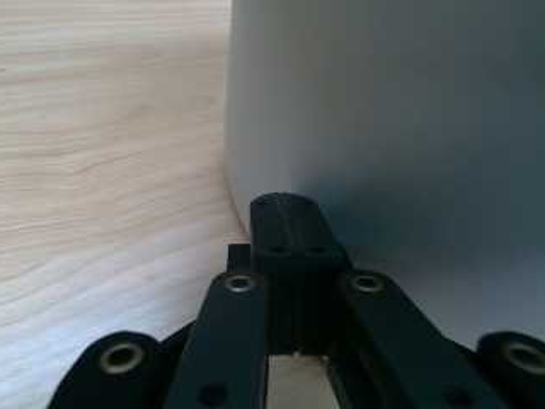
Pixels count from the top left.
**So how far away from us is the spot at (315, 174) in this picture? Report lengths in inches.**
About 4.1 in.

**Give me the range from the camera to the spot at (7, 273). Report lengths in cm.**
About 13.3 cm.

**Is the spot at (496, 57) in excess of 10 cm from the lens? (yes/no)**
No.

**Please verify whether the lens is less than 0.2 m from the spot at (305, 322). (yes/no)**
Yes.

